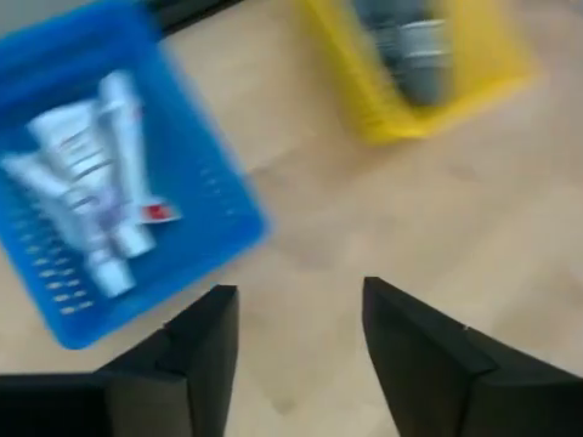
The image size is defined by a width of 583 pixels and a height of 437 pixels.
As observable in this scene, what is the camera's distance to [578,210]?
1.092 ft

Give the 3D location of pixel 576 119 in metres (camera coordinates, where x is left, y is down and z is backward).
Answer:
(-0.240, -0.084, -0.349)

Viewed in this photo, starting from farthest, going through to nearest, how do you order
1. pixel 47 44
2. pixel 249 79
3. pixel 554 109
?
pixel 554 109
pixel 249 79
pixel 47 44

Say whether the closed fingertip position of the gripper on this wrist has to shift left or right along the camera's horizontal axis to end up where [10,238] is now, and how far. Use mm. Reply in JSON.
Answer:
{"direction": "left", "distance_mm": 128}

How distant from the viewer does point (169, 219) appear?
9.16 inches

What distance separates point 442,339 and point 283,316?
7.43 inches

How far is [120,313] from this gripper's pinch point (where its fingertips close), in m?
0.109

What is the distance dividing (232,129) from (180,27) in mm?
78

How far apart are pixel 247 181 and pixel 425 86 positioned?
5.51 inches

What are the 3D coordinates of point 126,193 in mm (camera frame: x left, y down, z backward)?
(92, -14, -213)

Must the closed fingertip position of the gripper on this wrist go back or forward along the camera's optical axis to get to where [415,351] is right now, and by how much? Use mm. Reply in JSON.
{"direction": "back", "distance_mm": 33}

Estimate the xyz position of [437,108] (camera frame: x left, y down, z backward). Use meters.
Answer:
(-0.102, -0.077, -0.284)

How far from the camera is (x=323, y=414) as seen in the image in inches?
9.78

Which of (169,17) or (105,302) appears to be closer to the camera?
(105,302)

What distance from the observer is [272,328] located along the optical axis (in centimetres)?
24.9

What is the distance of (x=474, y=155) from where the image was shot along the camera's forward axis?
31.4 cm

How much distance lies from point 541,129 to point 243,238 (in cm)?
27.8

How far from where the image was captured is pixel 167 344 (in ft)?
0.219

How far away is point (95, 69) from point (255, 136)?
0.107 meters

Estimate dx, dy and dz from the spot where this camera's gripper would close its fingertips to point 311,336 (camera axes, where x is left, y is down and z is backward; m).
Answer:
(-0.011, 0.056, -0.145)

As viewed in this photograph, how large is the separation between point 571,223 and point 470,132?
0.361 feet

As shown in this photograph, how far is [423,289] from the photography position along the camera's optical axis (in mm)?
283

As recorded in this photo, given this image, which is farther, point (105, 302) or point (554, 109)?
point (554, 109)

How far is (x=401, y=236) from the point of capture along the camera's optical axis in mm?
285

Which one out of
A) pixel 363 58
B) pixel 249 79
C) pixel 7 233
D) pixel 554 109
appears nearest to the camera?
pixel 7 233

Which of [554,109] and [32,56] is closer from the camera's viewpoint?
[32,56]

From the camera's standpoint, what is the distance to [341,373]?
25.6 cm
